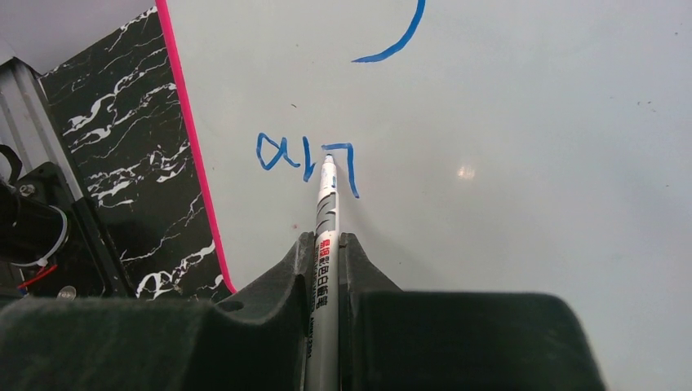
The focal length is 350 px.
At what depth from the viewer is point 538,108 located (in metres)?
0.15

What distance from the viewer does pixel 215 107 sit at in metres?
0.19

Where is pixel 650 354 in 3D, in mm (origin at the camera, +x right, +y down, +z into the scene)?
(172, 88, 198)

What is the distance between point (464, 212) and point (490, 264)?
3.8 centimetres

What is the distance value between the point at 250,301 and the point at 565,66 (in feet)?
0.47

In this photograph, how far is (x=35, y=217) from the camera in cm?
33.4

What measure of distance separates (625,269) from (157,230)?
1.252 ft

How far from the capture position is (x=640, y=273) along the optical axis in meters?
0.17

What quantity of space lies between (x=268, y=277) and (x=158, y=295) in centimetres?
29.4

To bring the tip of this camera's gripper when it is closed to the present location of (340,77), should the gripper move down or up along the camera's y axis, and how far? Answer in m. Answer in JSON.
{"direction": "up", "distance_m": 0.075}

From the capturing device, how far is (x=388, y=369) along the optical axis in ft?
0.10

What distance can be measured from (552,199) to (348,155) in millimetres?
102

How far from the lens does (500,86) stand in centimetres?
14.7

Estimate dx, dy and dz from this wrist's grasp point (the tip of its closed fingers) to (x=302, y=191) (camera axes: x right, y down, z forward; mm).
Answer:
(-19, -22, 62)

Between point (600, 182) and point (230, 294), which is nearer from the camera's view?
point (600, 182)

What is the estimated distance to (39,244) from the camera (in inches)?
13.35

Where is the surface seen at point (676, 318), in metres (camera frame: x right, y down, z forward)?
(0.170, 0.062, 0.181)

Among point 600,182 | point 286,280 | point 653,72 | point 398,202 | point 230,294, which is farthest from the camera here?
point 230,294

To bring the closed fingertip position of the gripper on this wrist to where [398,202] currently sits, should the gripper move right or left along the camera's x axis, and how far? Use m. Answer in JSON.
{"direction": "right", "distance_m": 0.037}

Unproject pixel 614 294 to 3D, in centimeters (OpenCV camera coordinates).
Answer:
(14.2, 5.0, 18.5)

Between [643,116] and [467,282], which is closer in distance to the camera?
[643,116]

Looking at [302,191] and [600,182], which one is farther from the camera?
[302,191]

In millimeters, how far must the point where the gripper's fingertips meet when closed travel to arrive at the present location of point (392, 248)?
76

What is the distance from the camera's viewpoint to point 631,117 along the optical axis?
0.457 ft

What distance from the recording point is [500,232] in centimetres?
18.6

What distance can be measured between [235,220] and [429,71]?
0.16 m

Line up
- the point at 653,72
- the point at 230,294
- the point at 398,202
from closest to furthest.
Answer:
1. the point at 653,72
2. the point at 398,202
3. the point at 230,294
